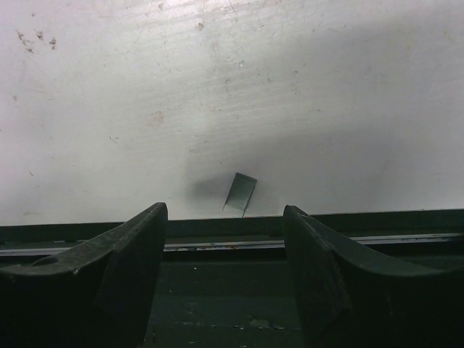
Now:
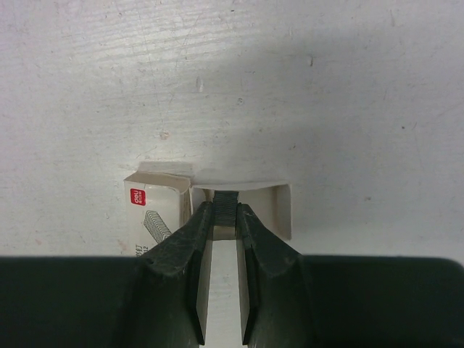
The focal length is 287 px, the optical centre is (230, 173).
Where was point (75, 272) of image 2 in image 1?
on the gripper
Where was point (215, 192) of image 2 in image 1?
moved
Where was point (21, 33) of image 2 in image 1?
out of view
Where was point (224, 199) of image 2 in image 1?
moved
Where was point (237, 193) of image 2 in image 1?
moved
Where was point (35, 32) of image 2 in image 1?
out of view
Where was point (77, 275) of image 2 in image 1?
on the gripper
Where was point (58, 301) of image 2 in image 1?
on the gripper
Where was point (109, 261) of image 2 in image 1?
on the gripper
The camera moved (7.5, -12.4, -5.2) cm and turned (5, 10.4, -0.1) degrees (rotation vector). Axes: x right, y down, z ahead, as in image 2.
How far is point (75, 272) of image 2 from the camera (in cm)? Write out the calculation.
In image 1: it moves with the camera, so can't triangulate
Depth ≈ 3.2 cm
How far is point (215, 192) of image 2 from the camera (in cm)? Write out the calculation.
In image 1: it moved, so can't triangulate
Depth ≈ 14.9 cm
